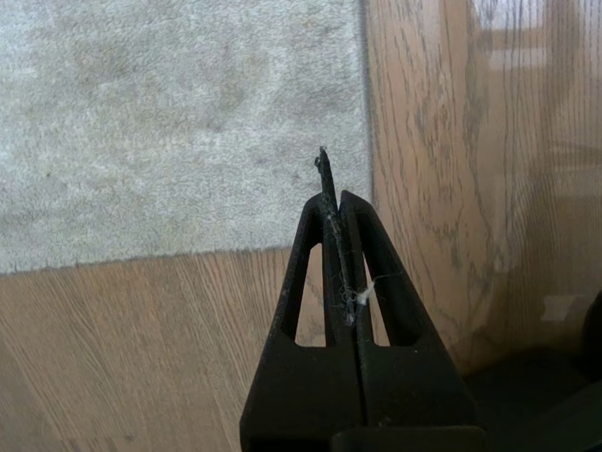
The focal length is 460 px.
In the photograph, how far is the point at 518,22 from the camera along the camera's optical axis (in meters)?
0.411

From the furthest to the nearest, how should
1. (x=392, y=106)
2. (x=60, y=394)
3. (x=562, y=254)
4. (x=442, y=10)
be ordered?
1. (x=60, y=394)
2. (x=562, y=254)
3. (x=392, y=106)
4. (x=442, y=10)

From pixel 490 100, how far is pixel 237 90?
24.1cm

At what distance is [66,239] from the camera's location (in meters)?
0.507

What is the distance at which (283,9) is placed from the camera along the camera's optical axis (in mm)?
401

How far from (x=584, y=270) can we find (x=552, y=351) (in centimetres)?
11.3

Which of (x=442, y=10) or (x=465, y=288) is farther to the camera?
(x=465, y=288)

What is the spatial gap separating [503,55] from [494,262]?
21.8 centimetres

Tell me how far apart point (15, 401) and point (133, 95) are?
47.9 cm

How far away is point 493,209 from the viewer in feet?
1.590

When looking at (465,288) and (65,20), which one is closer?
(65,20)

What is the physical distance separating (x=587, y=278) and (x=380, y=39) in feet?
1.158

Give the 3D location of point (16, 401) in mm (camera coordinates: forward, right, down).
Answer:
(628, -397, 244)

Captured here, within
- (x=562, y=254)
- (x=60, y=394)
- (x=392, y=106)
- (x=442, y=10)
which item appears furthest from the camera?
(x=60, y=394)

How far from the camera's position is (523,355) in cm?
56.1

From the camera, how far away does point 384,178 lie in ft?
1.565

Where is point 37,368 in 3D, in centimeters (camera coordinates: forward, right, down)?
(60.2, -35.2, 19.0)

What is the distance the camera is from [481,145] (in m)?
0.457

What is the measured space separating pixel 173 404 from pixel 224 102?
413mm

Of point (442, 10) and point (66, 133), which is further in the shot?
point (66, 133)

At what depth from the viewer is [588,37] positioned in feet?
1.355

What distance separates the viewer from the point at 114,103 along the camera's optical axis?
44.2 centimetres

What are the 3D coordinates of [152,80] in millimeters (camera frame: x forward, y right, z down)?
(431, -140, -137)
